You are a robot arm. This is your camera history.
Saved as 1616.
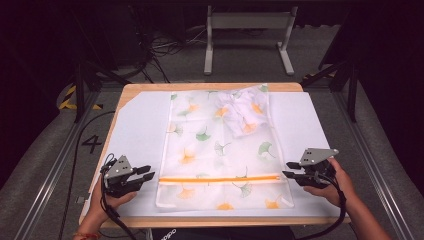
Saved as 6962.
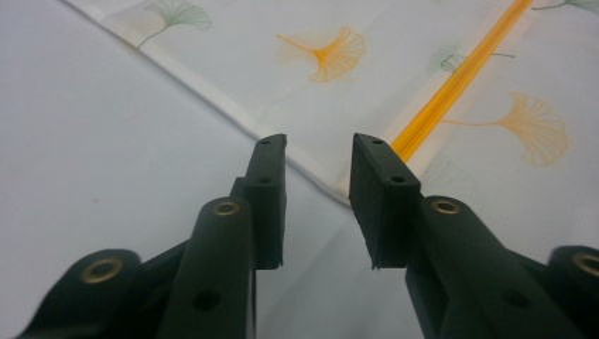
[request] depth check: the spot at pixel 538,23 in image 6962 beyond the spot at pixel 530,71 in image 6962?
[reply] yes
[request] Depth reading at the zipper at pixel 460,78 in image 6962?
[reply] around 19.7 centimetres
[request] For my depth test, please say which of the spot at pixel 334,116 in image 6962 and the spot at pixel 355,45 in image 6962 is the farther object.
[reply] the spot at pixel 355,45 in image 6962
